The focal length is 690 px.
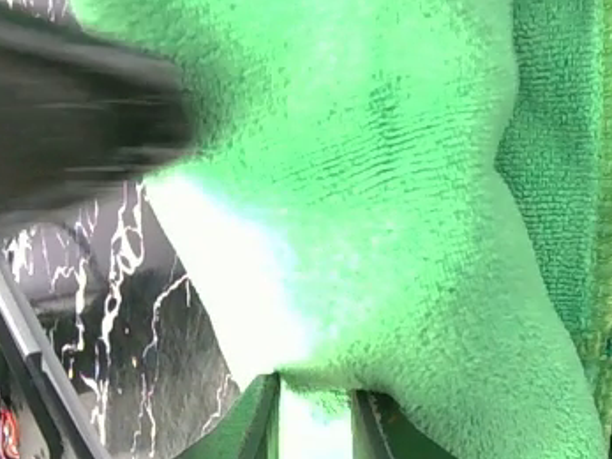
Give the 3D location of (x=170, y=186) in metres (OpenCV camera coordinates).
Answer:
(-0.025, -0.008, 0.128)

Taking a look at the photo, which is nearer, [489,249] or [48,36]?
[48,36]

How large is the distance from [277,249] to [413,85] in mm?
38

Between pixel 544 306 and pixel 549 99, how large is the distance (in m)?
0.040

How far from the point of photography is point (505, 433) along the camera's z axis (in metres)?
0.125

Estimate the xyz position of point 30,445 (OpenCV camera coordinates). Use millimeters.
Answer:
(-187, 147, 460)

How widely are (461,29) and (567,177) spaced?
41 mm

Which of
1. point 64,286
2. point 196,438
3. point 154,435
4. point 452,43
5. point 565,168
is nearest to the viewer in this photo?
point 452,43

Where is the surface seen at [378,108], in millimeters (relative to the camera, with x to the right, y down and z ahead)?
(12, -19, 113)

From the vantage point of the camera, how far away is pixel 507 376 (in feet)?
0.403

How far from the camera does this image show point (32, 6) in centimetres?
35.9

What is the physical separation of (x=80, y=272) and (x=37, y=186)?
28.5 cm

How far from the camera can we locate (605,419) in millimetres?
136

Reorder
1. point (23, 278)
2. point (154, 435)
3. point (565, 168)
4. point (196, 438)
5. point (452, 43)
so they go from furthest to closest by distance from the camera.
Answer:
1. point (23, 278)
2. point (154, 435)
3. point (196, 438)
4. point (565, 168)
5. point (452, 43)

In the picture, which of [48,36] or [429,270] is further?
[429,270]

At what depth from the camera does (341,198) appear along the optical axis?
119 millimetres

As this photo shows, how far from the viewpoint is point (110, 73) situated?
86 millimetres

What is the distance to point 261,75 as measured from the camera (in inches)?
4.34

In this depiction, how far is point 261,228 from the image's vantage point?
12.6 cm

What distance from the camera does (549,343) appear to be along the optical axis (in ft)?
0.408

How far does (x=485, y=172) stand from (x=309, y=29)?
38 mm

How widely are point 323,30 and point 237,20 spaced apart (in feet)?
0.043

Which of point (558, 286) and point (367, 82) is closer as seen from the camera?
point (367, 82)
